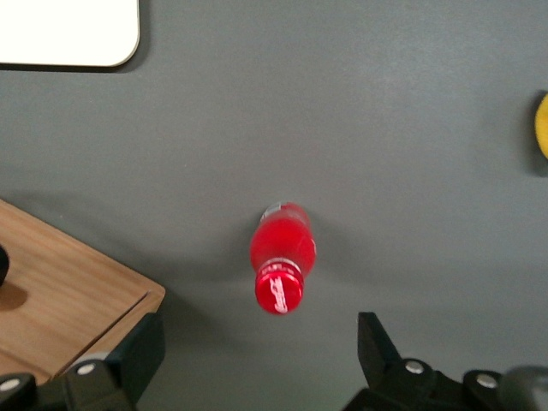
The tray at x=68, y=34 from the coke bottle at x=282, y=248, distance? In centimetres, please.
About 32.1 cm, straight-line.
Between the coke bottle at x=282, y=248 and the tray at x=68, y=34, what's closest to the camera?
The coke bottle is closer.
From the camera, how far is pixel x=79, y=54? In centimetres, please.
33.9 cm, roughly.
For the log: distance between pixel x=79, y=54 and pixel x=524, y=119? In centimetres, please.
It comes to 47.5 cm.
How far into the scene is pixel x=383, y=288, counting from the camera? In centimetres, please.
Roughly 37.9 cm from the viewpoint.
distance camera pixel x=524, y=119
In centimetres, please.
Maybe 35.0 cm.
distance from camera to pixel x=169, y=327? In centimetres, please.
Around 38.7 cm.
